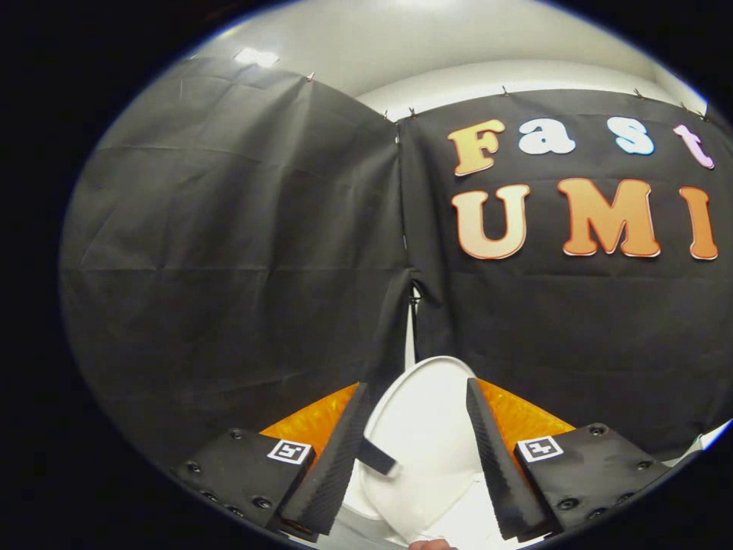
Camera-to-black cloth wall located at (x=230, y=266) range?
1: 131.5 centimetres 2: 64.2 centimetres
2

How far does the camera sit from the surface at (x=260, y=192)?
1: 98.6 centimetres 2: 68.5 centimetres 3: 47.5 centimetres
2

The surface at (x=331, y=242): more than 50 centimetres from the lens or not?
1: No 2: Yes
2

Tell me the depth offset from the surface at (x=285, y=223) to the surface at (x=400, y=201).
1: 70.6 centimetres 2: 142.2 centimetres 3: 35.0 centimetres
3

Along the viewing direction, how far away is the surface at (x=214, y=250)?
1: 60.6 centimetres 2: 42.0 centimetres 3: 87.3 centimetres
1

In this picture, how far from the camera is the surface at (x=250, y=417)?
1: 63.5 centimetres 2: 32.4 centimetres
1

